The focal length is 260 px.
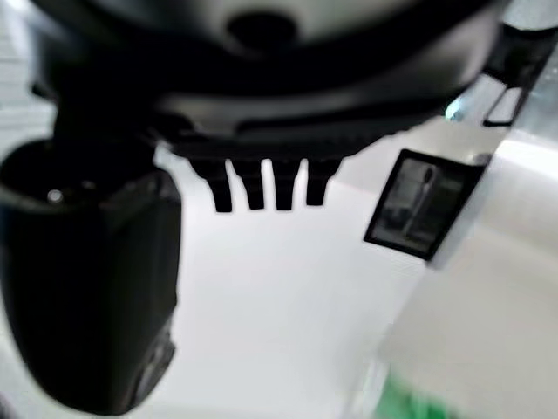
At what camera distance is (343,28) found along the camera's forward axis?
0.170ft

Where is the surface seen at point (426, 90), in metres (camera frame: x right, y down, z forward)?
(0.036, -0.031, 0.063)

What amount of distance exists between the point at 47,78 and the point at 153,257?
48 millimetres

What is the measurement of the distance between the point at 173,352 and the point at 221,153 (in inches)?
3.21

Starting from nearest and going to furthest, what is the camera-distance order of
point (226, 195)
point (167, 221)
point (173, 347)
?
1. point (167, 221)
2. point (173, 347)
3. point (226, 195)

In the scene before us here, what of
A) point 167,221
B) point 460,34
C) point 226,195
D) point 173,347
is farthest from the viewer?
point 226,195

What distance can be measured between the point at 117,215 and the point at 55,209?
0.012 meters

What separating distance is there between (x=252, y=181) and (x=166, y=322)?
0.073 metres

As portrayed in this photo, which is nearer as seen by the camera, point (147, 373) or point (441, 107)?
point (441, 107)

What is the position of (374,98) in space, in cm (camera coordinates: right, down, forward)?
(2.3, -2.9, 6.3)

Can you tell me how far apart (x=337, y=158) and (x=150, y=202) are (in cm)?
6.1

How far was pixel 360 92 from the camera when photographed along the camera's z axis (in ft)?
0.202

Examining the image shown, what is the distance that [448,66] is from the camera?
61 mm

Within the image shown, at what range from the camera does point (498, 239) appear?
377mm

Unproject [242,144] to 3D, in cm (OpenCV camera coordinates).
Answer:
(-1.0, -2.0, 7.2)

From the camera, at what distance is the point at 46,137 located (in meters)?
0.061

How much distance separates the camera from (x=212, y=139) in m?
0.068

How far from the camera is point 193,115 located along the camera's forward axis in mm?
61

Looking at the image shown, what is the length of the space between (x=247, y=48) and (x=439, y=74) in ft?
0.148

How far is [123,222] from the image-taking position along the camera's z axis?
65mm

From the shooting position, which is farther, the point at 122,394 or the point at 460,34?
the point at 122,394

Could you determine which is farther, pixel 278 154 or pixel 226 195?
pixel 226 195

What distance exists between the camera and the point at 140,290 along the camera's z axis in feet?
0.248
